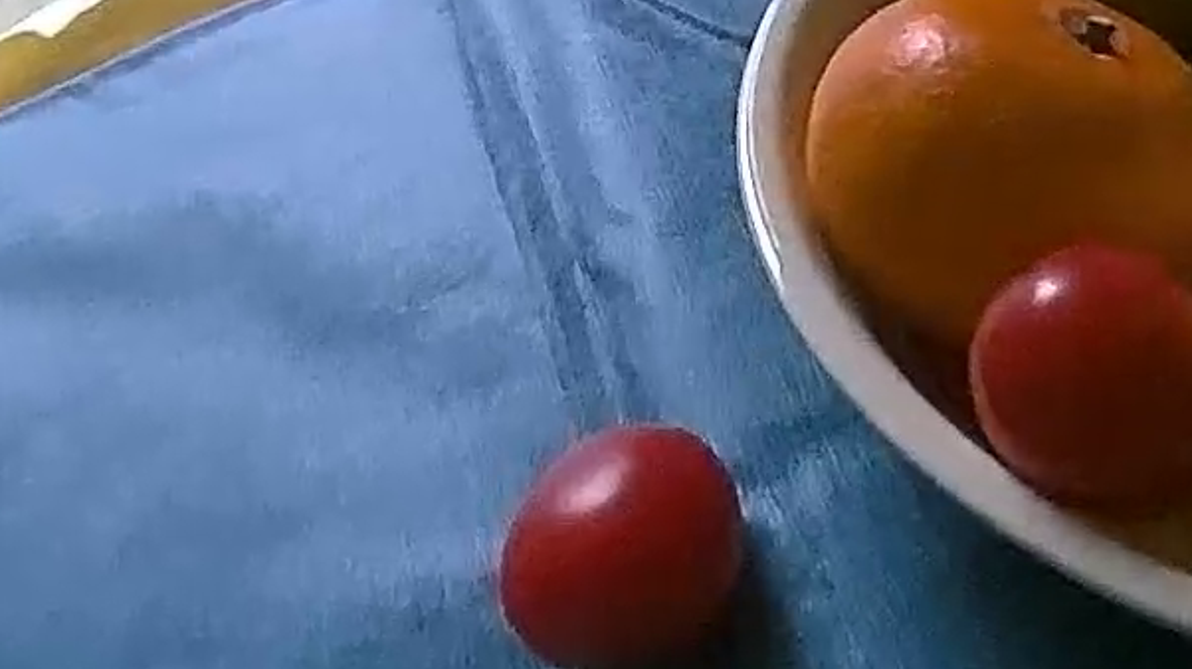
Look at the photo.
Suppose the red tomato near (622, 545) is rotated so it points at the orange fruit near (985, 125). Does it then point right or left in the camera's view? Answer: right
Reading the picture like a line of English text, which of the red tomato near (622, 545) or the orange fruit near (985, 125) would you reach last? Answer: the orange fruit
